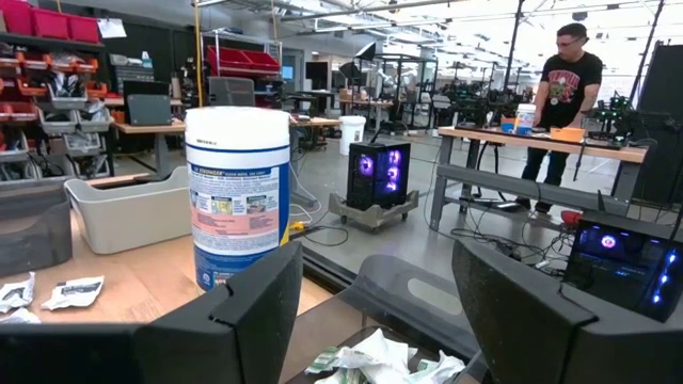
how far is the tub at (237, 196) off the gripper centerline, left or right? Give it in inches. Answer: left: 4.7 inches
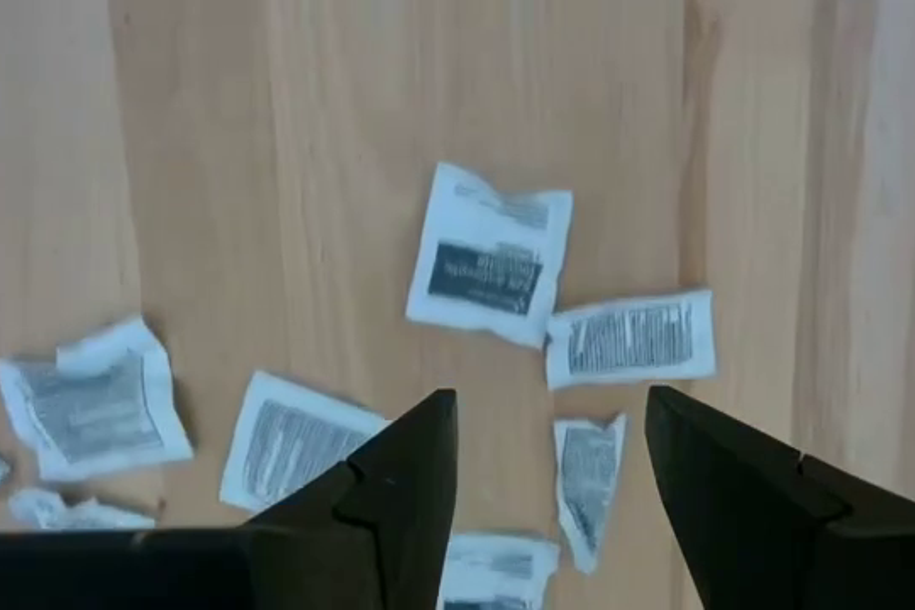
how far is the printed strip at (631, 339) off the gripper centerline, left or right? Give it in inches. Answer: right: 1.5 inches
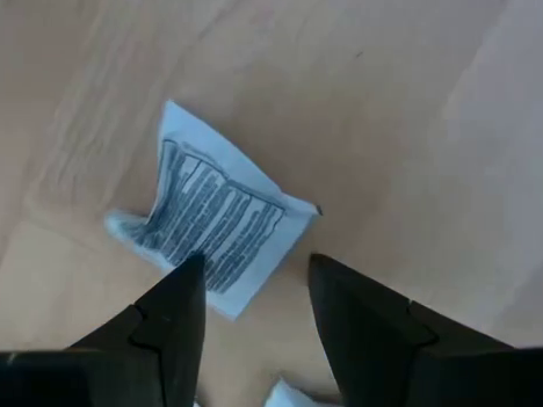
how far is the white square packet at (216, 219) off the gripper centerline, left or right? Give it in inches. Answer: left: 0.4 inches
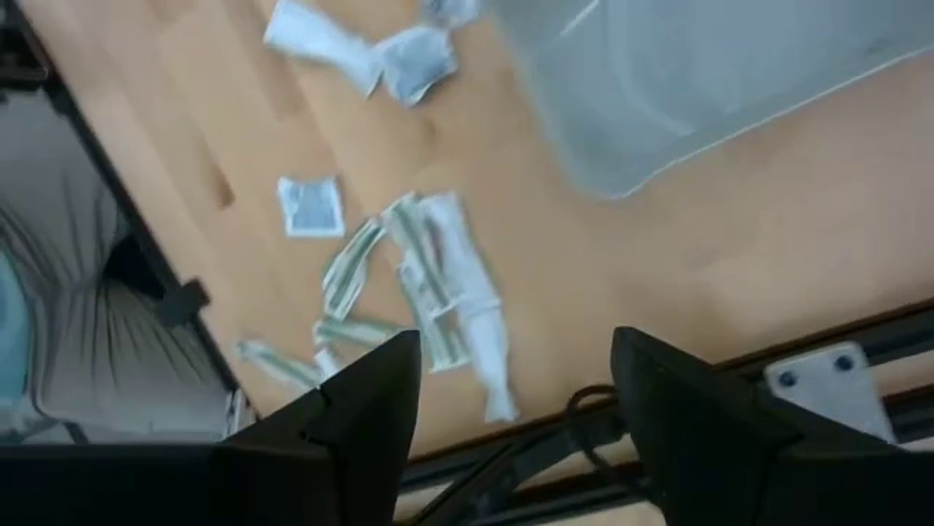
how far is the packets at (425, 278) off the gripper centerline, left or right? Give it in inches. Answer: left: 1.6 inches
